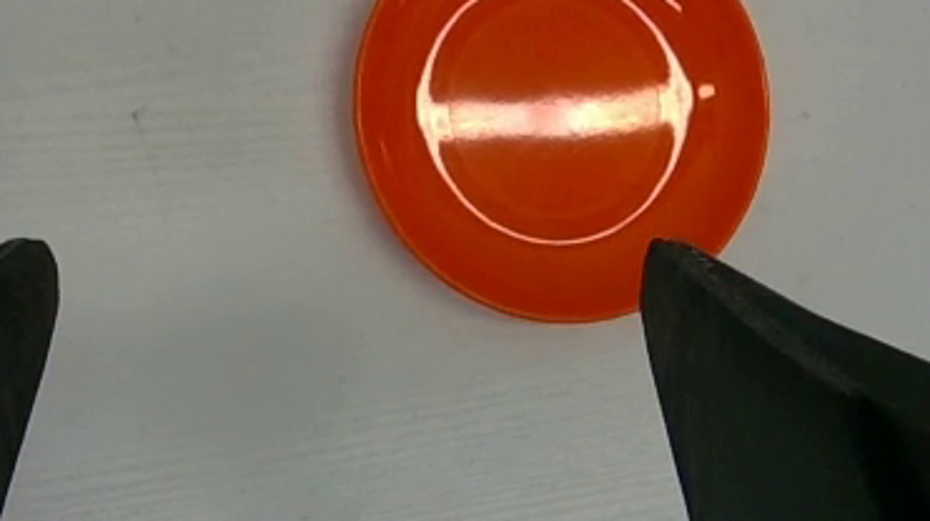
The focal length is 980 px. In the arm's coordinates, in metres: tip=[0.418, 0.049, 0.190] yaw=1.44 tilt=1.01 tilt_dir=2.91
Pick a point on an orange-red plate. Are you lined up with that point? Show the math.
Orange-red plate: at (560, 101)
Where the gripper would land if it went straight down: (279, 266)
Gap right in the image: about 0.098 m
Gap up in the image: about 0.057 m
Image right, in the arm's axes = (cos(yaw), sin(yaw)) = (cos(1.44), sin(1.44)) = (0.130, 0.991)
Image up, in the arm's axes = (-sin(yaw), cos(yaw)) = (-0.991, 0.130)
Move = gap right * image right + gap up * image up = 0.098 * (0.130, 0.991) + 0.057 * (-0.991, 0.130) = (-0.044, 0.105) m
Target = tip + move = (0.418, 0.049) + (-0.044, 0.105) = (0.374, 0.154) m
Length of the move = sqrt((-0.044)^2 + 0.105^2) = 0.114 m
Lined up (within 0.02 m)? 0.114 >= 0.02, so no
